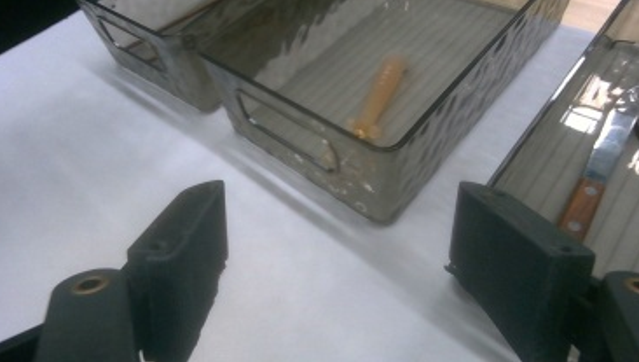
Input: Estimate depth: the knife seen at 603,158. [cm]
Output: 24.4 centimetres
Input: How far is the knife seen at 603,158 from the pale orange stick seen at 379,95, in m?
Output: 0.148 metres
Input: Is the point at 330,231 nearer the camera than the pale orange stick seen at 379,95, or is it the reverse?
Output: the point at 330,231
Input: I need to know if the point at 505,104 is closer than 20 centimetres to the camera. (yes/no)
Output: no
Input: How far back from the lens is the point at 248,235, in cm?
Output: 24.5 centimetres
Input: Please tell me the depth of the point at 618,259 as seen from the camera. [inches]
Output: 8.3 inches
